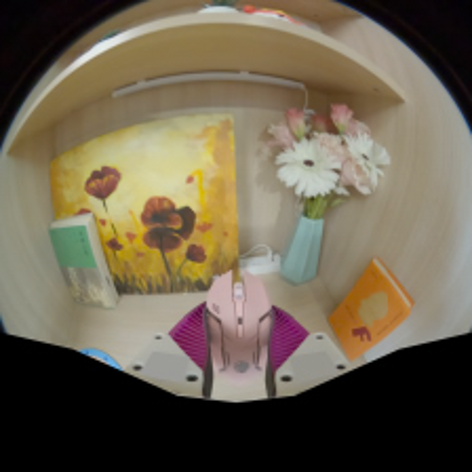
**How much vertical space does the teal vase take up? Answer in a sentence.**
As it sits, the teal vase is 19.3 cm tall.

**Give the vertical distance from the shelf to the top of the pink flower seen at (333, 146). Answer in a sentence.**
The top of the pink flower seen at (333, 146) is 37.4 cm above the shelf.

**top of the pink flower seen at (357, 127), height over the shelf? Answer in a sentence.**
The top of the pink flower seen at (357, 127) is 41.7 cm above the shelf.

